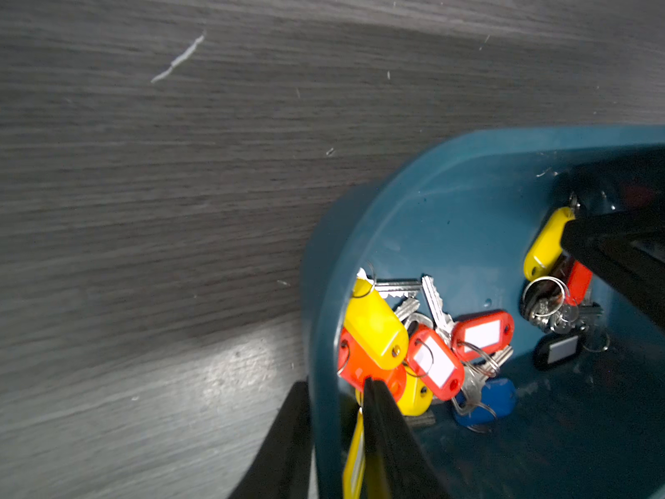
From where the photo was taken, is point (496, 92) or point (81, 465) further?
point (496, 92)

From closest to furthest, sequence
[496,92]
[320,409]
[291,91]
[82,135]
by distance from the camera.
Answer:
[320,409], [82,135], [291,91], [496,92]

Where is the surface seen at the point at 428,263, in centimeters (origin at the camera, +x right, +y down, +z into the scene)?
(4.7, 0.6, 13.7)

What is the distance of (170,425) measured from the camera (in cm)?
11.3

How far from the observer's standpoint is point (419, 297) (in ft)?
0.450

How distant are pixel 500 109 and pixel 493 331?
11.1 cm

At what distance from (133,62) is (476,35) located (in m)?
0.147

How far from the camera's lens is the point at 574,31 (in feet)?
0.515

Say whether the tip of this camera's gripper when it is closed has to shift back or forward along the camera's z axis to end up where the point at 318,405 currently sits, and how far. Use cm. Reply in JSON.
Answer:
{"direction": "back", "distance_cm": 3.1}

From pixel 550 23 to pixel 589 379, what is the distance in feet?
0.643

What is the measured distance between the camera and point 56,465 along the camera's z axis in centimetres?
10.1

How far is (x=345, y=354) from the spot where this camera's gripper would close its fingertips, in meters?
0.019

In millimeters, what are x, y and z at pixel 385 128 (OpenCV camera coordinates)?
(24, -51, 125)

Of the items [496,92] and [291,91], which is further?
[496,92]

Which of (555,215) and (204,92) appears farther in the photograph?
(555,215)

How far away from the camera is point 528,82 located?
0.496 feet

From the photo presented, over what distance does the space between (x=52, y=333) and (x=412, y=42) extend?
0.174 meters

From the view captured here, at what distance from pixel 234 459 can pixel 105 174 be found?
0.394ft

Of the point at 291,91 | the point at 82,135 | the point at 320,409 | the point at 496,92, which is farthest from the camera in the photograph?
the point at 496,92

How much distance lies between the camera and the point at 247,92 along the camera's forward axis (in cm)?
10.2

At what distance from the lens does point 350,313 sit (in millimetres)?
111

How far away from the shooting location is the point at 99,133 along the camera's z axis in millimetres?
89

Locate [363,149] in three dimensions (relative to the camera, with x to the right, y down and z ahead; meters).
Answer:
(0.014, -0.041, 0.123)

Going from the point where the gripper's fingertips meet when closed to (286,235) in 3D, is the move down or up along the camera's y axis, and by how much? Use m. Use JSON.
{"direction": "up", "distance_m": 0.054}

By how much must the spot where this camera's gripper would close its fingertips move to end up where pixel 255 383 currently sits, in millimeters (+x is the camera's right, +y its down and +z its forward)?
(-33, 7, 27)

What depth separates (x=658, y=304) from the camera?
0.108m

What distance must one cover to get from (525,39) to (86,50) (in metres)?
0.194
